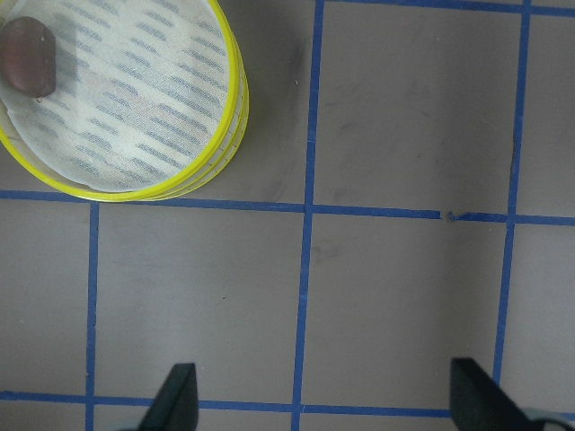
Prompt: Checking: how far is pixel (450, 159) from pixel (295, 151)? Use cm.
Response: 17.9 centimetres.

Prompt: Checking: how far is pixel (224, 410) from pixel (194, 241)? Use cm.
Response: 20.6 centimetres.

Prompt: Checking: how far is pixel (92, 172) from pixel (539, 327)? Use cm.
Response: 52.4 centimetres.

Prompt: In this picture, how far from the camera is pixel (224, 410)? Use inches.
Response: 19.4 inches.

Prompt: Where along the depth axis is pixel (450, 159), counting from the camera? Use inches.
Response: 18.8 inches.

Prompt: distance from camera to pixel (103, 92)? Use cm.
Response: 38.2 centimetres.

